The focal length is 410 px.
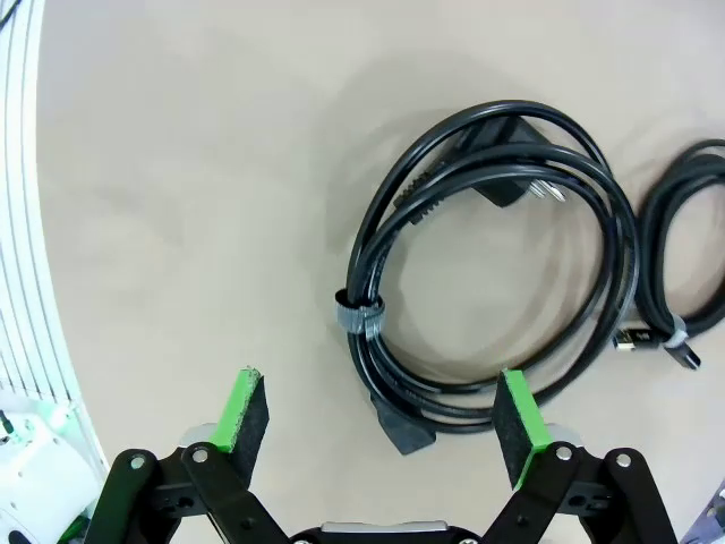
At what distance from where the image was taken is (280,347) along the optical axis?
209 mm

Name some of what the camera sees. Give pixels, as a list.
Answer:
- strapped power cable [360, 316]

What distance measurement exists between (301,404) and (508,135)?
17.3 cm

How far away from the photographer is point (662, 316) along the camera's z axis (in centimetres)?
19.1

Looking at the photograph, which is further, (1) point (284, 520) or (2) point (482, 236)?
(1) point (284, 520)

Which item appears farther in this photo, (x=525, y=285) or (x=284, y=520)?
(x=284, y=520)

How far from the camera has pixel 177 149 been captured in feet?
0.57

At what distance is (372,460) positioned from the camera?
0.24 metres

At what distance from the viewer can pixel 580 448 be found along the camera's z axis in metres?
0.09

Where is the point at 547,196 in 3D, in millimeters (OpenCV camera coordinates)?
(89, -40, 184)

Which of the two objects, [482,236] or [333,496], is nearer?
[482,236]

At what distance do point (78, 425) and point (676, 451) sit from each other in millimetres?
639

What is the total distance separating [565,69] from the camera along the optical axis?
6.41 inches

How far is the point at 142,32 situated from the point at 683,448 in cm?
47.7

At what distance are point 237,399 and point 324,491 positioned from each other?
0.17 metres

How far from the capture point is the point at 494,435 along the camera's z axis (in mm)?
232

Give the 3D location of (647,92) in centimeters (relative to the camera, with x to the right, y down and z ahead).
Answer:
(14.9, -9.8, 16.4)

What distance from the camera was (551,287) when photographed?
0.655ft
